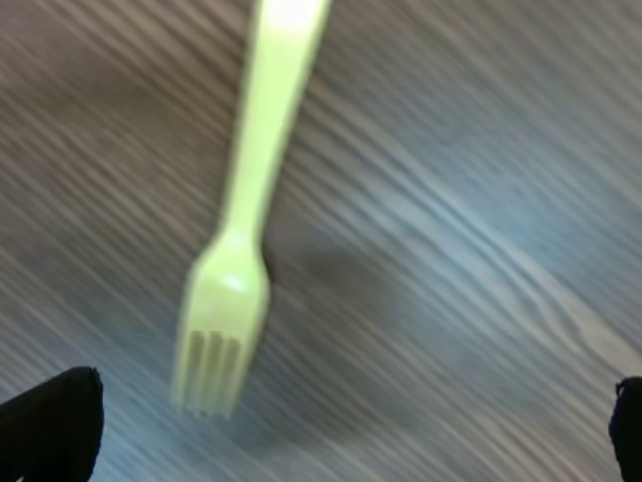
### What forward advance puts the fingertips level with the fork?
approx. 0.075 m

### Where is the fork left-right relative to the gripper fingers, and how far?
0.044 m to the left

